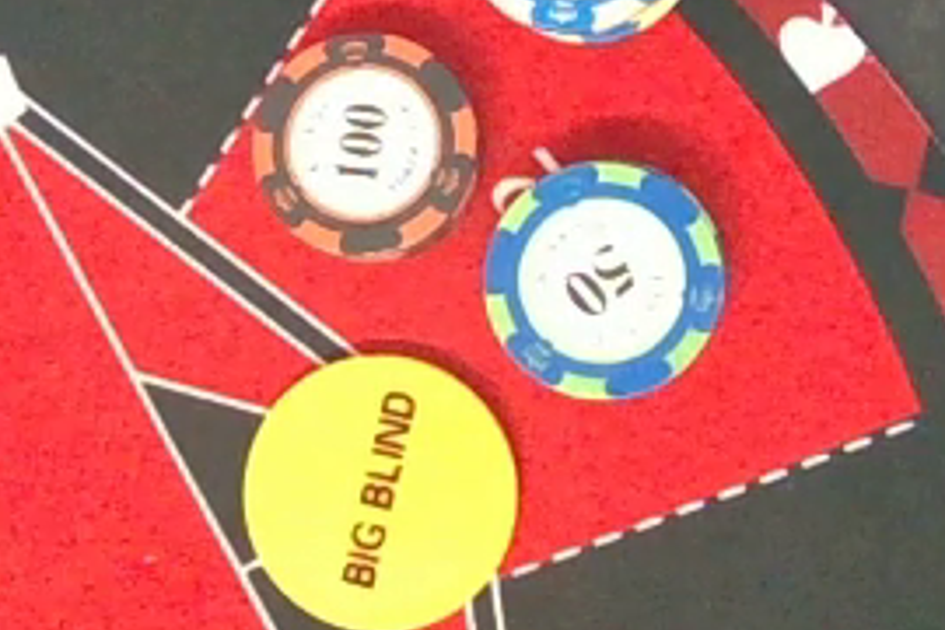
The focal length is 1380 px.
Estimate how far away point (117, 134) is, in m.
0.258
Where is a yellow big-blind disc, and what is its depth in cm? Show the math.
Location: (379, 474)
Opposite edges: (246, 493), (516, 493)
Span in pixels = 516 − 246 = 270 px
Physical span ≈ 4.8 cm
Distance from the camera = focal length × physical span ÷ span in pixels = 1380 × 4.8 ÷ 270 = 24.5 cm
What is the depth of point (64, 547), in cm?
25.1
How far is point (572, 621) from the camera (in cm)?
23.8
